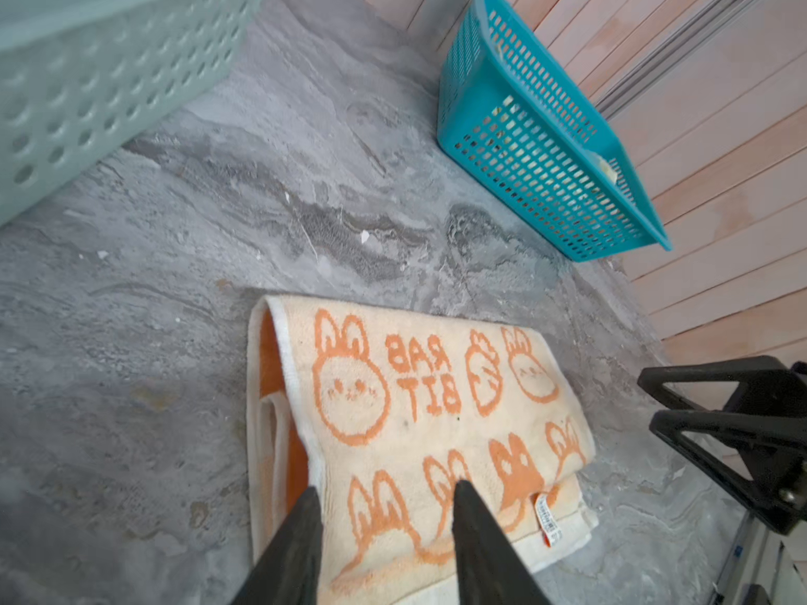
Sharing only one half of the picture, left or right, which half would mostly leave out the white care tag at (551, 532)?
Left.
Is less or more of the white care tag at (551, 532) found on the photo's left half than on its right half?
Less.
